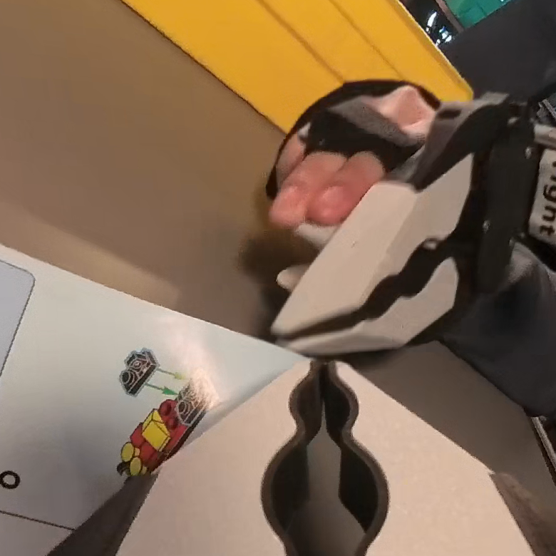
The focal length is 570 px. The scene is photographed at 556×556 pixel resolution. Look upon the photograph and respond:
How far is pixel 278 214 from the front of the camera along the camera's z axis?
0.217 m

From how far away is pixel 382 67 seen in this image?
394mm

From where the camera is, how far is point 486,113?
0.729 ft

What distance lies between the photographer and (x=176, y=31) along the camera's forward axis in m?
0.380

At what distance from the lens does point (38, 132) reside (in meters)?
0.236

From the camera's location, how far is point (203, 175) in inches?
12.01

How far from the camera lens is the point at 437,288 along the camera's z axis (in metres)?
0.228

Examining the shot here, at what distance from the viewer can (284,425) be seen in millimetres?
104

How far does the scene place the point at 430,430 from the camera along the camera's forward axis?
101mm
